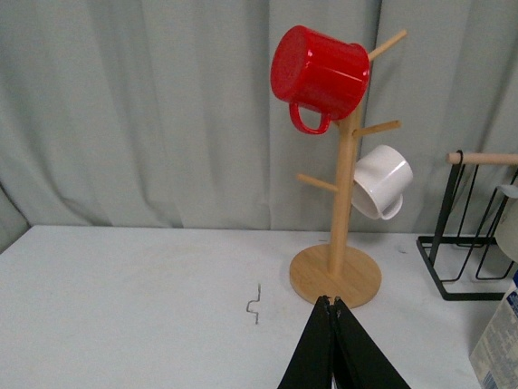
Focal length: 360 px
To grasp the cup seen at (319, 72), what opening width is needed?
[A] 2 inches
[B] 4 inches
[B]

